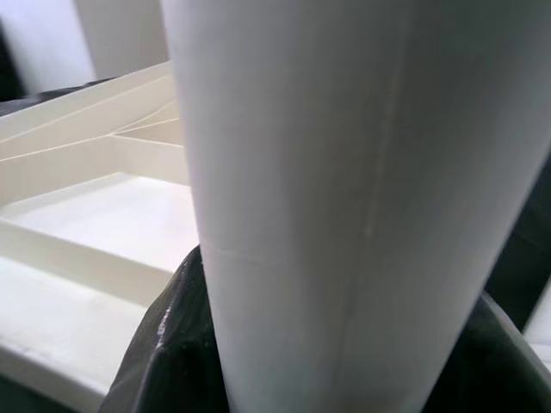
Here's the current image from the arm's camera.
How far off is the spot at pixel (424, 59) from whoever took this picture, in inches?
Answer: 1.7 inches
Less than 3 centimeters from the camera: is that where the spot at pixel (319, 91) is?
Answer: Nope
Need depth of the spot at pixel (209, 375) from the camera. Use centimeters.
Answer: 5.8 centimeters
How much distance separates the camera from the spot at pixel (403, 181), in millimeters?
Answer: 49 millimeters
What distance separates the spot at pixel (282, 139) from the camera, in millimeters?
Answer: 49 millimeters
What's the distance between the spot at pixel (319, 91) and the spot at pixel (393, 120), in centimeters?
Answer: 1.0 centimeters
